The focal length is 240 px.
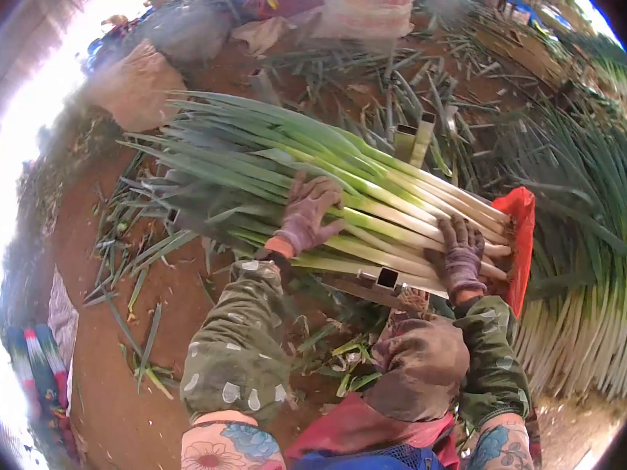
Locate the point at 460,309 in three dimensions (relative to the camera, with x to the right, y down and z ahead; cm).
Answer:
(25.5, 12.7, 34.7)

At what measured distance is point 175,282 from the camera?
86.0cm

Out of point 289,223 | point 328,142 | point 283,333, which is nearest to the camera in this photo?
point 289,223

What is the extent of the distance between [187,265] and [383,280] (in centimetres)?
81.8

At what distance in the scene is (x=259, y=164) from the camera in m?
0.472

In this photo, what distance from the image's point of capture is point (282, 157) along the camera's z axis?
1.540ft

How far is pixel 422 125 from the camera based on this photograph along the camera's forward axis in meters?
0.353

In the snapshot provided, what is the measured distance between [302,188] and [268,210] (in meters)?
0.085

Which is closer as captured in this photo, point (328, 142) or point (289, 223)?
point (289, 223)

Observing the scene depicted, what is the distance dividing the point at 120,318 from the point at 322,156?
1.228 meters

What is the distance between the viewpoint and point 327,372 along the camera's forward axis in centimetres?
66.1

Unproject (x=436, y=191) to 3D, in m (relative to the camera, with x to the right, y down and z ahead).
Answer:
(0.265, -0.095, 0.465)

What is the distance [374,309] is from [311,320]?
0.200 meters

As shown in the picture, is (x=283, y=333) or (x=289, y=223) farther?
(x=283, y=333)

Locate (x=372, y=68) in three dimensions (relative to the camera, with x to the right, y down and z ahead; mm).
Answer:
(289, -800, 925)

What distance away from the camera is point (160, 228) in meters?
0.930

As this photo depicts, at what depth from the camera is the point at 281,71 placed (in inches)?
40.69

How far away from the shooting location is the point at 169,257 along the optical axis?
2.888 ft

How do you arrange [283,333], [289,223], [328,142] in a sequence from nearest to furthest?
[289,223], [328,142], [283,333]

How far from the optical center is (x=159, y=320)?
83.3 centimetres

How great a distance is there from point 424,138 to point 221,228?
0.444 m

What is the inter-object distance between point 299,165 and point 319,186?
65 mm
